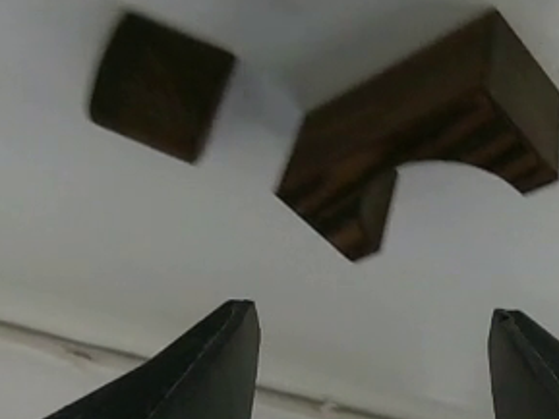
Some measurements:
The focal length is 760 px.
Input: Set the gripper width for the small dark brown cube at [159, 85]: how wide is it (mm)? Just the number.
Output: 30
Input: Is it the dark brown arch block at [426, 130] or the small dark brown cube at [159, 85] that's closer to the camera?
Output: dark brown arch block
